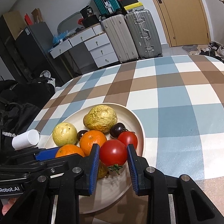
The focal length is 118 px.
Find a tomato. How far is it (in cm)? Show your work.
Location: (113, 152)
Opposite edges: (107, 167), (119, 140)
Size in pixels = √((119 - 107)² + (167 - 140)²) = 30 px
Physical size ≈ 3.0 cm
Depth = focal length · physical size / size in pixels = 118 · 3.0 / 30 = 11.8 cm
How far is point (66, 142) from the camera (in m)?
0.19
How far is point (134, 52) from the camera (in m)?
1.41
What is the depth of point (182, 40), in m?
1.45
